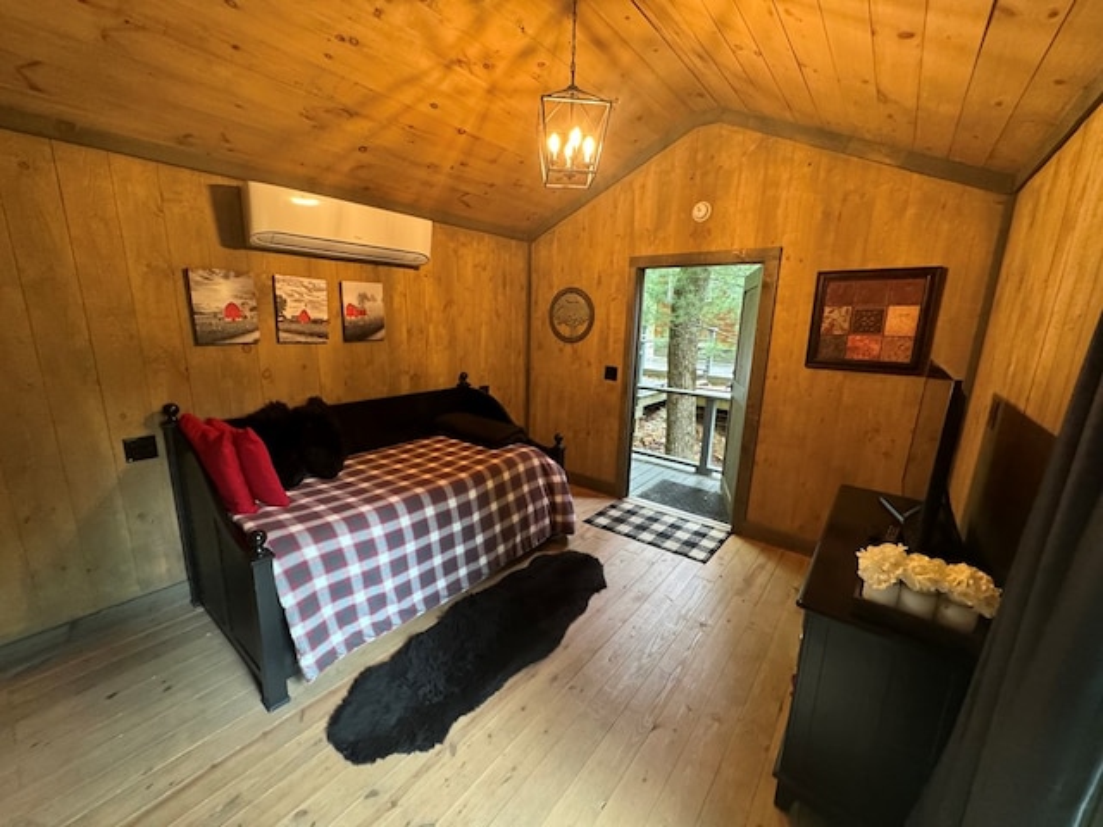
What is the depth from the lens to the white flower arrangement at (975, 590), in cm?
110.2
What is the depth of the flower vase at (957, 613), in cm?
112.8
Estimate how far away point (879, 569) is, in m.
1.206
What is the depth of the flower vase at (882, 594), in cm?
120.0
